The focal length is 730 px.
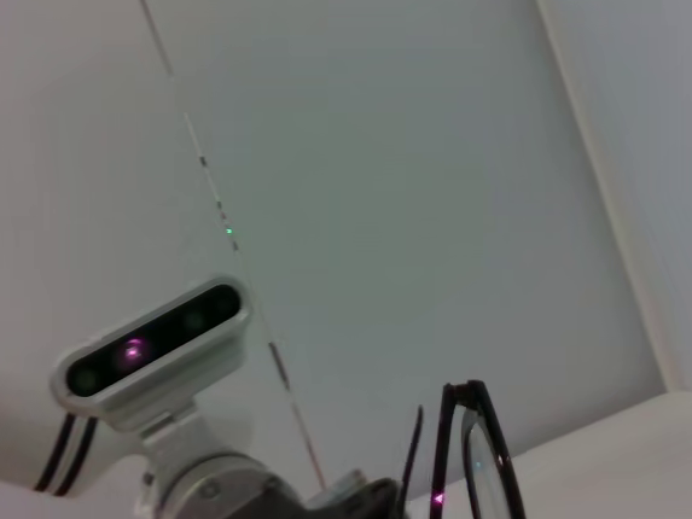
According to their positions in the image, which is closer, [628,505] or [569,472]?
[628,505]

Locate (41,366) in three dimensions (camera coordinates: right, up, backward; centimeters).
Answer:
(-27.6, -9.7, -66.9)

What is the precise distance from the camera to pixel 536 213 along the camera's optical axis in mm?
751

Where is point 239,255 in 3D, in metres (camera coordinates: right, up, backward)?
(-0.101, 0.004, -0.695)

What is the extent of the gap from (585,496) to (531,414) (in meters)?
0.127

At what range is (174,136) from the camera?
67.5 centimetres

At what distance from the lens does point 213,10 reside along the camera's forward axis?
2.208ft

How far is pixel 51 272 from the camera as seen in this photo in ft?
2.180

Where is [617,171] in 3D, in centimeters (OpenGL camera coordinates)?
(27.2, 8.8, -73.8)

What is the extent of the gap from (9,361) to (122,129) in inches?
9.17

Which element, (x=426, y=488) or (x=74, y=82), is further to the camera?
(x=426, y=488)

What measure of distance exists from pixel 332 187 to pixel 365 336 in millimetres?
151

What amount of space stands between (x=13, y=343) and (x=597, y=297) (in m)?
0.574

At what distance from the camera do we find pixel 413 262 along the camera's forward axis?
72.9cm

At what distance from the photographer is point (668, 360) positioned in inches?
30.96

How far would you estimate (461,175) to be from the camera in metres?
0.732

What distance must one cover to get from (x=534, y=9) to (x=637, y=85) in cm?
14.1

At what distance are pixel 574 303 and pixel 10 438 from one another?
56.2 cm

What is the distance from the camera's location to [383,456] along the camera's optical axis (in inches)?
29.19

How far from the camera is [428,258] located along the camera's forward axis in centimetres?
73.2

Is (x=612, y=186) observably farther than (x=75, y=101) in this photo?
Yes
